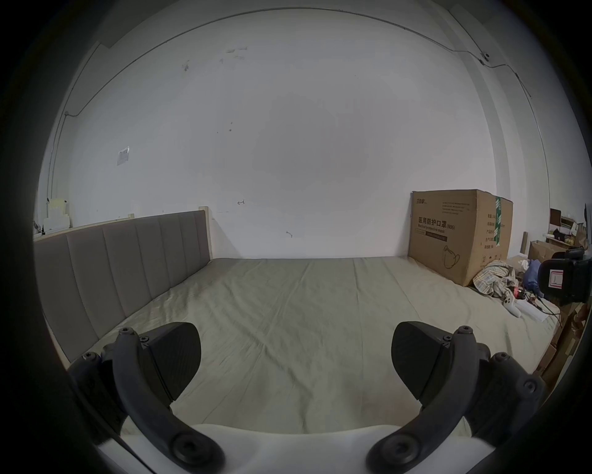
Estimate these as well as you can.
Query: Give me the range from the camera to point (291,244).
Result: About 118.2cm from the camera.
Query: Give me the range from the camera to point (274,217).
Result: About 115.1cm from the camera.
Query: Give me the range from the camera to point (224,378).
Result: About 28.2cm from the camera.
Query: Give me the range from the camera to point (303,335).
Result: About 44.4cm from the camera.
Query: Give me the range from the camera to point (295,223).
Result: About 115.6cm from the camera.
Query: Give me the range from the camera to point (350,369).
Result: About 31.4cm from the camera.
